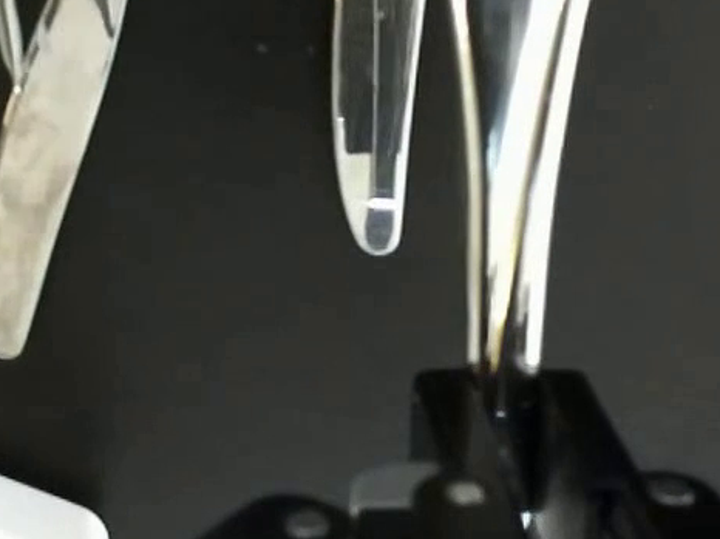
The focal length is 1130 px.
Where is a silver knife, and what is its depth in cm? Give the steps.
Pixel: (70, 56)
Edge pixels: (27, 54), (105, 78)
Apparent size = √((105 - 27)² + (78 - 54)²) = 82 px
True size ≈ 1.7 cm
Depth = focal length × true size / apparent size = 1130 × 1.7 / 82 = 23.4 cm
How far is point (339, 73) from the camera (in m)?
0.248
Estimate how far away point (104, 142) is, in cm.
25.4
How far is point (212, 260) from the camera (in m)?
0.266
